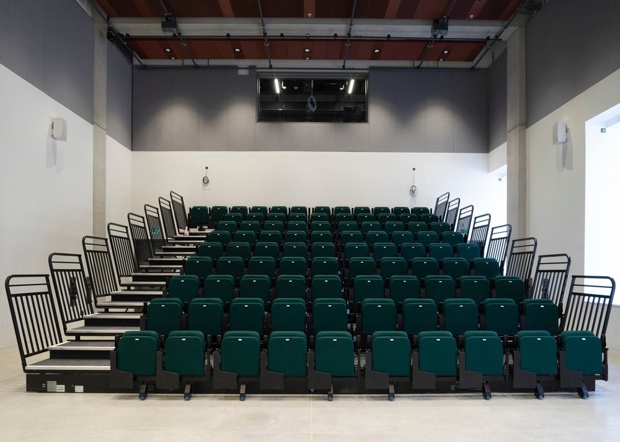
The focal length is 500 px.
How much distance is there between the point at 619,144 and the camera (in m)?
8.48

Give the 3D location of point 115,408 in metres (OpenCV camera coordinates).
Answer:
(-1.90, 1.84, 4.89)

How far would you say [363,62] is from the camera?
45.5 feet

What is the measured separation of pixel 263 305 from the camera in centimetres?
620

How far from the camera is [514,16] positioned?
439 inches

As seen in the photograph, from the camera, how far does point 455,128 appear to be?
45.4 feet

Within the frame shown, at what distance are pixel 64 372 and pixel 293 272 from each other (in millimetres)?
3436

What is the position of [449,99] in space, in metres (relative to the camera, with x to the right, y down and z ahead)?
(3.86, -3.38, 13.91)

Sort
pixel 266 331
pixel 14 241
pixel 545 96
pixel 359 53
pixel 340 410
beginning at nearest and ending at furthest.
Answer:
1. pixel 340 410
2. pixel 266 331
3. pixel 14 241
4. pixel 545 96
5. pixel 359 53

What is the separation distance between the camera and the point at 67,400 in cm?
518

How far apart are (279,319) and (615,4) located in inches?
284

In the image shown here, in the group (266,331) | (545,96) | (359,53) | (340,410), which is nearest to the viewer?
(340,410)

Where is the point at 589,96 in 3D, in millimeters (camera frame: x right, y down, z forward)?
(4848, -2164, 8680)

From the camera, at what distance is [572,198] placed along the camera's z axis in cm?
910

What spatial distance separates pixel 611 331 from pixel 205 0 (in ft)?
32.7

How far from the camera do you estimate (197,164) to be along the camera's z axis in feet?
44.6

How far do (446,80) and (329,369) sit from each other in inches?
426

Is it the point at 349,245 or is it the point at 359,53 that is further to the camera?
the point at 359,53

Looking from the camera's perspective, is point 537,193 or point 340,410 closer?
point 340,410

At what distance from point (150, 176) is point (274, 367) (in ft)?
31.1

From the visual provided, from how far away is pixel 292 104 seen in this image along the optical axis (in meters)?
13.8

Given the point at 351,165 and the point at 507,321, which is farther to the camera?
the point at 351,165

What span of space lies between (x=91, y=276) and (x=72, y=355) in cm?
174
